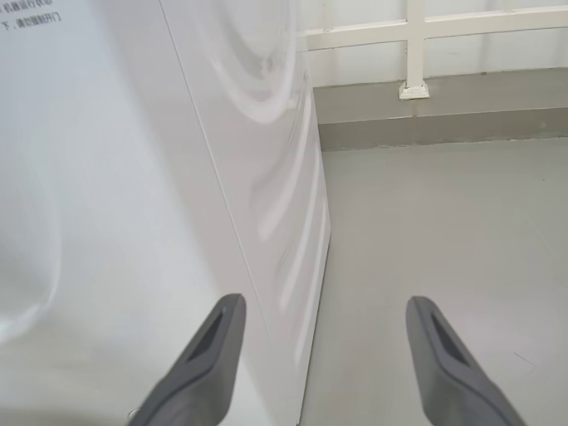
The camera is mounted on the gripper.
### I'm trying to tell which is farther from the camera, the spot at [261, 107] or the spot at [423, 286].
the spot at [423, 286]

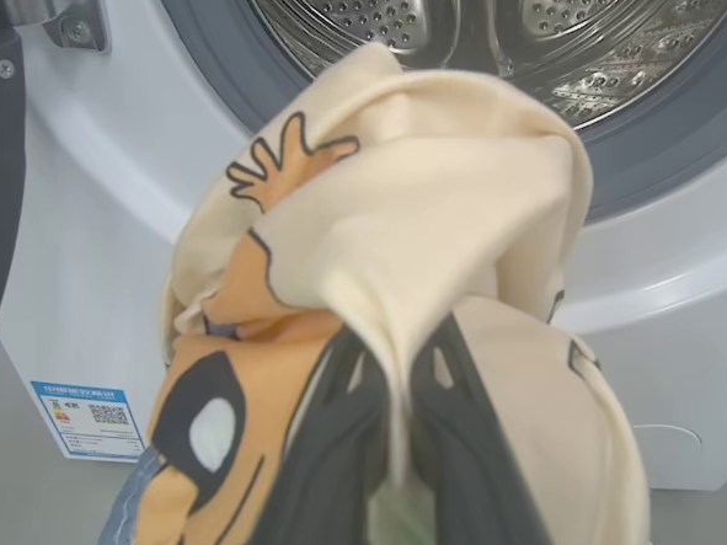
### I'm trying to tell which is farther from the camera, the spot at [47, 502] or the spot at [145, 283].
the spot at [47, 502]

